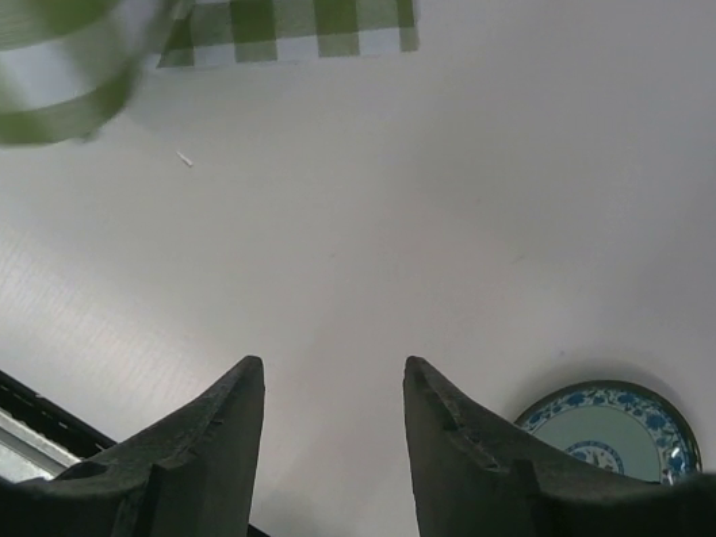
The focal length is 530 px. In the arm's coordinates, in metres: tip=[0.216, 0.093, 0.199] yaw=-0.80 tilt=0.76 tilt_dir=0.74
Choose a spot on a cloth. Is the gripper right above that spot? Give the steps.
Cloth: pixel (11, 62)
Going straight down, the gripper lands at: (323, 289)
Error right in the image ≈ -0.113 m
Error up in the image ≈ 0.096 m
Image right, in the arm's axes = (cos(yaw), sin(yaw)) = (cos(-0.80), sin(-0.80)) = (0.697, -0.717)
Image up, in the arm's axes = (-sin(yaw), cos(yaw)) = (0.717, 0.697)
Move = error right * image right + error up * image up = -0.113 * (0.697, -0.717) + 0.096 * (0.717, 0.697) = (-0.010, 0.148) m
Goal = tip + move = (0.216, 0.093) + (-0.010, 0.148) = (0.206, 0.241) m
Length of the move = sqrt((-0.010)^2 + 0.148^2) = 0.148 m
Lined up (within 0.02 m)? 0.148 >= 0.02, so no
